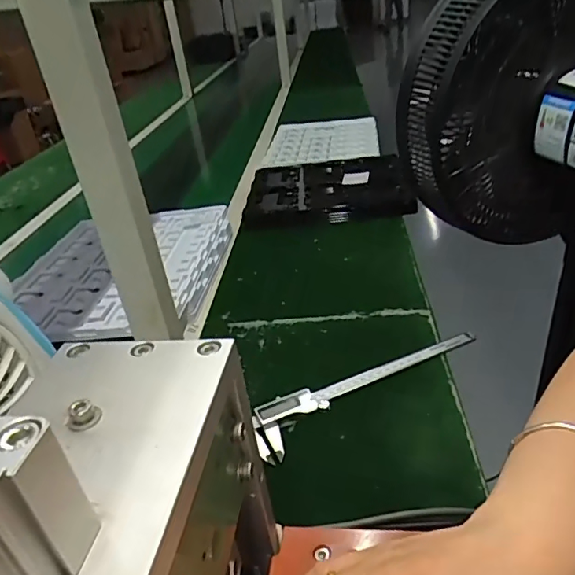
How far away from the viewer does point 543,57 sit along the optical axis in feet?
2.057

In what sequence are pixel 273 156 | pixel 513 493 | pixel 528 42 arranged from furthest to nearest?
pixel 273 156
pixel 528 42
pixel 513 493

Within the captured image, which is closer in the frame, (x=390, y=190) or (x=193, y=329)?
(x=193, y=329)

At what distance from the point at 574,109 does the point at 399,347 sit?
1.022 feet

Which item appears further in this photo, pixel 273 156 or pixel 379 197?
pixel 273 156

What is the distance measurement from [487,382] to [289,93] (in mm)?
1539

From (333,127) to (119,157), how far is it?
108.8 cm

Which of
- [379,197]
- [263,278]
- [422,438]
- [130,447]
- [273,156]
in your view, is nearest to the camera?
[130,447]

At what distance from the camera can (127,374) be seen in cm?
20.8

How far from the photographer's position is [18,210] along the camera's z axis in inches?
46.43

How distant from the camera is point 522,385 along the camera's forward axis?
1124 mm

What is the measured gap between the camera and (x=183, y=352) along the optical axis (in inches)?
8.31

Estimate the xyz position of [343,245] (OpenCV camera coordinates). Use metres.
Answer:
(0.091, -0.069, 0.828)

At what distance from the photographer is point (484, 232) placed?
652 millimetres

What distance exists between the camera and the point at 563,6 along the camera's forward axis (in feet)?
1.866

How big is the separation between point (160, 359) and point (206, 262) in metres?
0.557

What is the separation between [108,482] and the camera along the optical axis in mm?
159

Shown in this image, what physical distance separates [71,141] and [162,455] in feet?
1.229

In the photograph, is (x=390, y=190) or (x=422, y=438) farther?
(x=390, y=190)

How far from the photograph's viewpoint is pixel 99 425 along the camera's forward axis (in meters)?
0.181

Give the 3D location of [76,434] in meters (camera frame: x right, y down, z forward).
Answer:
(-0.074, 0.052, 0.179)

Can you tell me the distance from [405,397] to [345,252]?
0.345 meters

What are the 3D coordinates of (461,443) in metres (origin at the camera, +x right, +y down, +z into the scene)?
(0.158, 0.142, 0.457)
